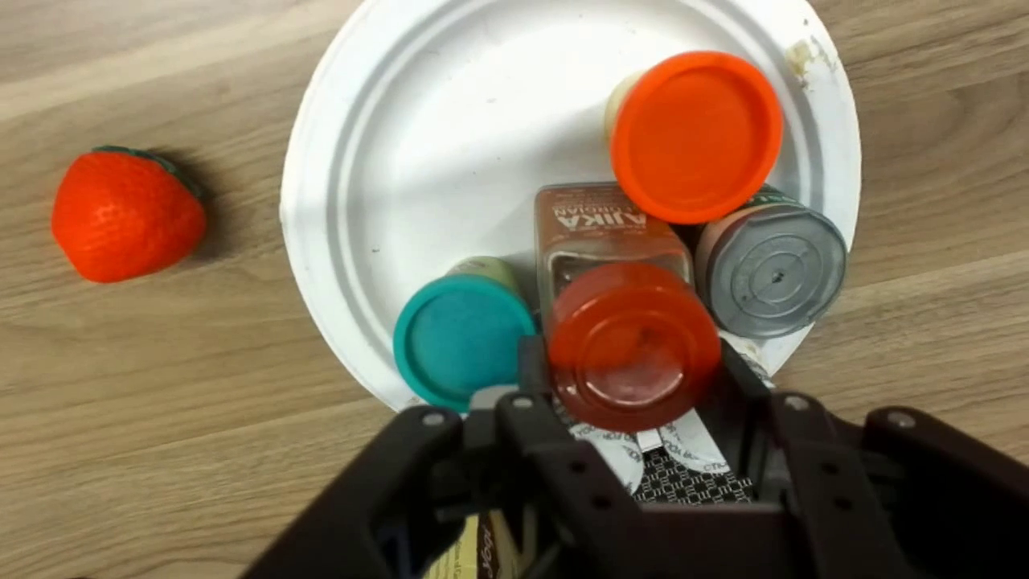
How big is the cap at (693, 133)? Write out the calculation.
True size ~ 5.1 cm
Edge pixels: (634, 87), (760, 186)
Size in pixels = sqrt((760 - 634)**2 + (186 - 87)**2) = 160 px
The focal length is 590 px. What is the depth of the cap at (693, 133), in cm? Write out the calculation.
Distance from the camera = focal length * true size / size in pixels = 590 * 5.1 / 160 = 18.8 cm
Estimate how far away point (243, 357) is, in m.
0.27
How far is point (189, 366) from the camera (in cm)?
26.8
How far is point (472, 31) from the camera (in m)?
0.21
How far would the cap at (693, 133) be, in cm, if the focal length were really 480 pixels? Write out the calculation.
Distance from the camera = focal length * true size / size in pixels = 480 * 5.1 / 160 = 15.3 cm
